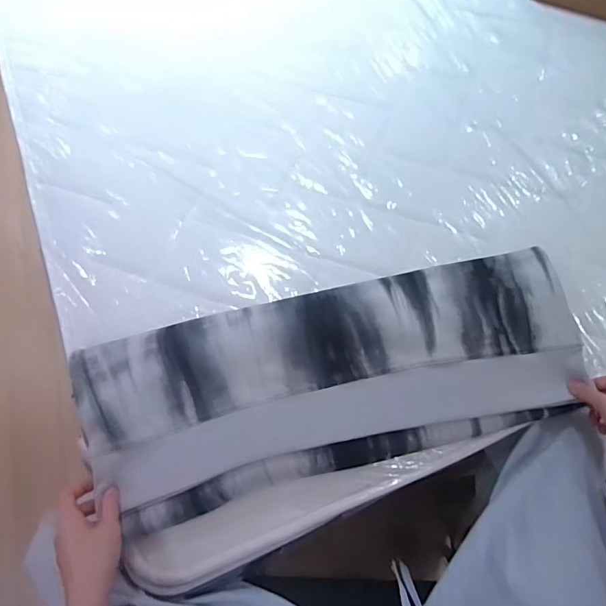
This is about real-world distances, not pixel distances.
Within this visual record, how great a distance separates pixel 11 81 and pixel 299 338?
2.373 feet

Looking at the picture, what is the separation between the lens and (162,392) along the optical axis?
513mm

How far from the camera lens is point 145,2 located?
1.00 m

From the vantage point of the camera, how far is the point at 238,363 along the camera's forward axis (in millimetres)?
522

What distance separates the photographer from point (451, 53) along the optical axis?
2.732ft

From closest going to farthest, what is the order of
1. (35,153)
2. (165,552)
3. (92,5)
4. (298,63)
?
1. (165,552)
2. (35,153)
3. (298,63)
4. (92,5)

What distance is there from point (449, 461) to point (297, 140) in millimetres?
518

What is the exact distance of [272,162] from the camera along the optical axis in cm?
71.0

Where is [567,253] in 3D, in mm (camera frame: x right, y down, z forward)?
(371, -69, 634)

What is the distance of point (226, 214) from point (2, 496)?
32.23 inches

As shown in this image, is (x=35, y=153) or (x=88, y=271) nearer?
(x=88, y=271)

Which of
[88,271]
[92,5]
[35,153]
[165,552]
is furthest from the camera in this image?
[92,5]

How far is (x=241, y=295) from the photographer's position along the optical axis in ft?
1.98

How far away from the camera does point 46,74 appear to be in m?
0.83

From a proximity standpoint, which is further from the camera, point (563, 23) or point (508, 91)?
point (563, 23)

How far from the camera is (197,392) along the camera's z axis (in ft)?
1.70

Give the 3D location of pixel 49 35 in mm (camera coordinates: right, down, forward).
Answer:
(-501, -526, 906)

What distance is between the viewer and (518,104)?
77.4 centimetres

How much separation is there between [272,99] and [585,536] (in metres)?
0.75

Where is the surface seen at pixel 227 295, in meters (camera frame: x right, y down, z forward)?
(-0.100, -0.009, 0.601)

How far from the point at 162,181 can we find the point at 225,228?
0.464ft

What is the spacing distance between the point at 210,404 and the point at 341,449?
15.3 centimetres

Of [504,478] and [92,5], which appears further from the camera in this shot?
[92,5]
